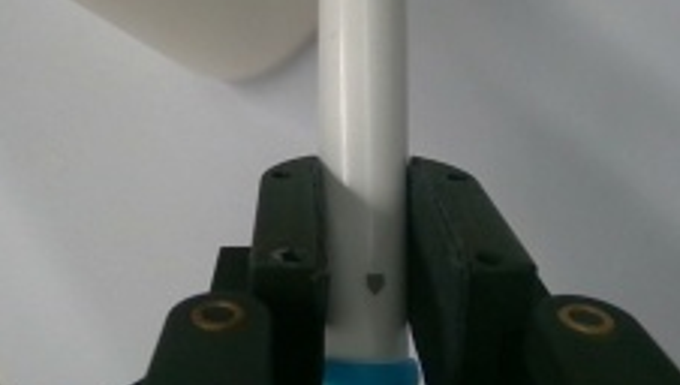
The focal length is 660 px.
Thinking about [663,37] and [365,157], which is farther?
[663,37]

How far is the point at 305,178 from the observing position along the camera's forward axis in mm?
95

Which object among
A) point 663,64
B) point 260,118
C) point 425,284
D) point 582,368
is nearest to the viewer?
point 582,368

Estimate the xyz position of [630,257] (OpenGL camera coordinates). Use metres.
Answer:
(0.084, -0.018, -0.196)

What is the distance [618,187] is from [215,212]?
13.6 centimetres

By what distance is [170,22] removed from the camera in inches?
7.29

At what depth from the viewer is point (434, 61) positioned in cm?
22.5

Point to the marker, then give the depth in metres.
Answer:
(362, 103), 0.094 metres

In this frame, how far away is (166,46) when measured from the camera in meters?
0.203

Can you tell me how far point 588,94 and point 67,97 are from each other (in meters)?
0.207

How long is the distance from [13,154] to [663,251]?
25.3 cm

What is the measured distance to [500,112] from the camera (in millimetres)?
215

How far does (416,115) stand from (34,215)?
0.541 ft

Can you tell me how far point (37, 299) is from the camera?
0.260 m

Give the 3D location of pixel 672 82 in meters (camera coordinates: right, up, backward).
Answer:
(0.099, 0.033, -0.201)

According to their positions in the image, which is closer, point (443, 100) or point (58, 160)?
point (443, 100)

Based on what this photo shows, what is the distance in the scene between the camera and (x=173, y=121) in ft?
0.837

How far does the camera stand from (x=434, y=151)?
0.220 meters
